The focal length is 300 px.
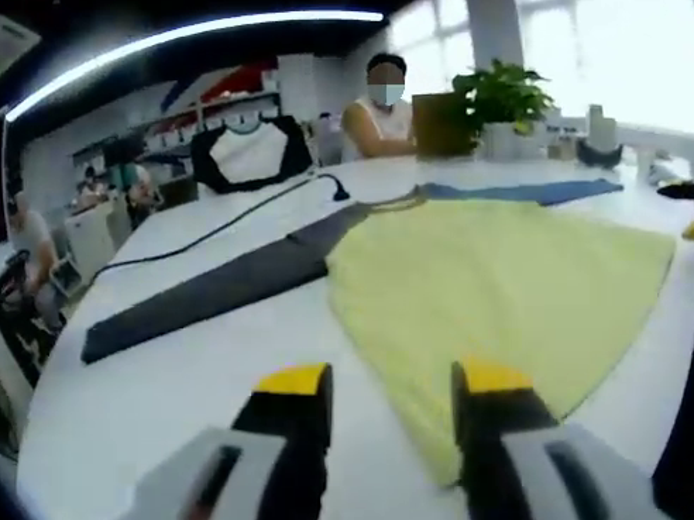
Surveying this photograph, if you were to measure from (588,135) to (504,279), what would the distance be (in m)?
1.02

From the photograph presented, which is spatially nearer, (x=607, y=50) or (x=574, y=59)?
(x=607, y=50)

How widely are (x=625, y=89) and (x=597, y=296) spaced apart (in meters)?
2.40

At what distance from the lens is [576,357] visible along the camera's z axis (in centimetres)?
13.5

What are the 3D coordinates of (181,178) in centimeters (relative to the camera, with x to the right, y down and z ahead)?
(-281.5, -126.0, 422.2)

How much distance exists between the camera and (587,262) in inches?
8.60

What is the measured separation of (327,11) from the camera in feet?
9.10

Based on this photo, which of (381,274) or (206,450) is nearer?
(206,450)

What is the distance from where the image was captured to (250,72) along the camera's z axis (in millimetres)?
4239

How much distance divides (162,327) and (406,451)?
9.79 inches

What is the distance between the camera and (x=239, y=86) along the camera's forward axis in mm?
4267

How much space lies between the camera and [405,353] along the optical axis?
183 mm

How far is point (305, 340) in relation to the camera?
0.710 ft

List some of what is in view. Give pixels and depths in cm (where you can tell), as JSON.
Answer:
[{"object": "black cable", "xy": [217, 231]}, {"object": "dark grey sleeve", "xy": [202, 302], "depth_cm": 28.5}]

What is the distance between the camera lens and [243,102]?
14.051 feet

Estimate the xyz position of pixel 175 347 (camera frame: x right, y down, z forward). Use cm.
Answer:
(-15.5, 8.0, 22.4)

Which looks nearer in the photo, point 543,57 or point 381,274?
point 381,274

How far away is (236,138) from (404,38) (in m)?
3.61
